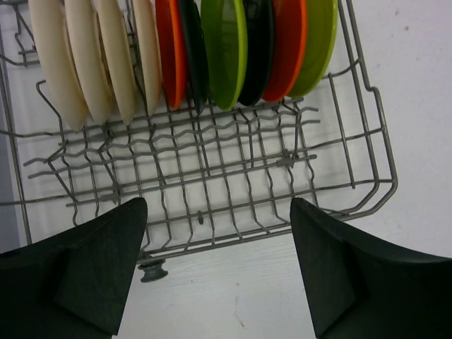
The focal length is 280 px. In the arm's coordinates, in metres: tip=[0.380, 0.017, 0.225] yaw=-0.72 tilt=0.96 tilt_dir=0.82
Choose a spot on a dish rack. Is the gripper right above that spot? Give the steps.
Dish rack: at (219, 174)
Spot straight below the gripper: (218, 197)
Gap right in the picture ≈ 0.001 m
Gap up in the picture ≈ 0.030 m
Picture right, in the arm's axes = (cos(yaw), sin(yaw)) = (cos(-0.72), sin(-0.72)) = (0.752, -0.659)
Picture up, in the arm's axes = (-sin(yaw), cos(yaw)) = (0.659, 0.752)
Move = gap right * picture right + gap up * picture up = 0.001 * (0.752, -0.659) + 0.030 * (0.659, 0.752) = (0.021, 0.022) m
Goal = tip + move = (0.380, 0.017) + (0.021, 0.022) = (0.401, 0.039) m
Distance to move = sqrt(0.021^2 + 0.022^2) = 0.030 m
Lined up (within 0.02 m)? 0.030 >= 0.02, so no
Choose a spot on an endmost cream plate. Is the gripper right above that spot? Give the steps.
Endmost cream plate: at (46, 14)
Spot straight below the gripper: (218, 197)
Gap right in the picture ≈ -0.142 m
Gap up in the picture ≈ 0.154 m
Picture right, in the arm's axes = (cos(yaw), sin(yaw)) = (cos(-0.72), sin(-0.72)) = (0.752, -0.659)
Picture up, in the arm's axes = (-sin(yaw), cos(yaw)) = (0.659, 0.752)
Move = gap right * picture right + gap up * picture up = -0.142 * (0.752, -0.659) + 0.154 * (0.659, 0.752) = (-0.005, 0.209) m
Goal = tip + move = (0.380, 0.017) + (-0.005, 0.209) = (0.375, 0.226) m
Distance to move = sqrt((-0.005)^2 + 0.209^2) = 0.209 m
Lined up (within 0.02 m)? 0.209 >= 0.02, so no
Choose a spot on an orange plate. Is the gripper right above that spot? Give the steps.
Orange plate: at (291, 12)
Spot straight below the gripper: (218, 197)
Gap right in the picture ≈ 0.067 m
Gap up in the picture ≈ 0.169 m
Picture right, in the arm's axes = (cos(yaw), sin(yaw)) = (cos(-0.72), sin(-0.72)) = (0.752, -0.659)
Picture up, in the arm's axes = (-sin(yaw), cos(yaw)) = (0.659, 0.752)
Move = gap right * picture right + gap up * picture up = 0.067 * (0.752, -0.659) + 0.169 * (0.659, 0.752) = (0.162, 0.083) m
Goal = tip + move = (0.380, 0.017) + (0.162, 0.083) = (0.542, 0.100) m
Distance to move = sqrt(0.162^2 + 0.083^2) = 0.182 m
Lined up (within 0.02 m)? 0.182 >= 0.02, so no
